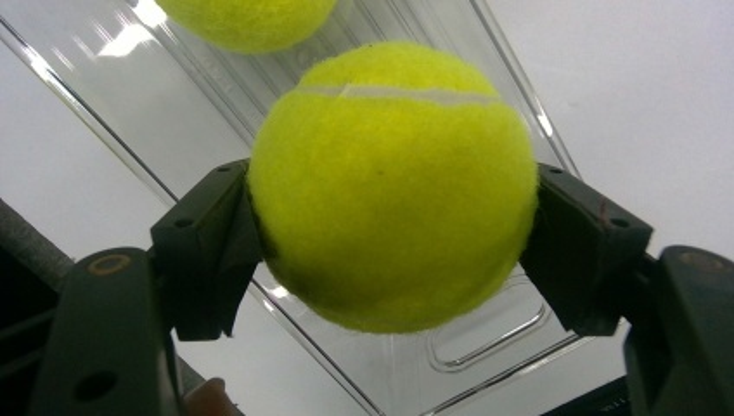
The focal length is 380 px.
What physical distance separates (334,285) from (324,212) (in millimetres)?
16

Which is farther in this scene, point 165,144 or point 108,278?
point 165,144

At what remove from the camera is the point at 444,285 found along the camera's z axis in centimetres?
7.9

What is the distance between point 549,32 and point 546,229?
0.11 meters

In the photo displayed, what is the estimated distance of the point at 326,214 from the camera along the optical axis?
7.4cm

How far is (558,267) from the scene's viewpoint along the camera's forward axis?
8.9 centimetres

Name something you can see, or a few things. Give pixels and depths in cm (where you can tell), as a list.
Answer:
- clear plastic tray [485,345]
- yellow tennis ball [392,186]: 7.1 cm

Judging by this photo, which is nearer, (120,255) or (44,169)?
(120,255)

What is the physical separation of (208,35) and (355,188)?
0.07 m

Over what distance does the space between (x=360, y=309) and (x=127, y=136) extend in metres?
0.15

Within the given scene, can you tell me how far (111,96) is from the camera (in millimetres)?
164

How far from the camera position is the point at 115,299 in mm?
62

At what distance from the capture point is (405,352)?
215 mm

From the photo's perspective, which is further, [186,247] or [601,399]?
[601,399]

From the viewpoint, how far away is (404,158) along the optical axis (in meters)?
0.07

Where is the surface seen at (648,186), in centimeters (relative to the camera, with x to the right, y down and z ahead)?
(13.6, -1.1, 18.1)

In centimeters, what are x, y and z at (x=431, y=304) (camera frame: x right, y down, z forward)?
(1.4, 2.0, 8.0)

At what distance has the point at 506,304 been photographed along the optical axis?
20.5 centimetres
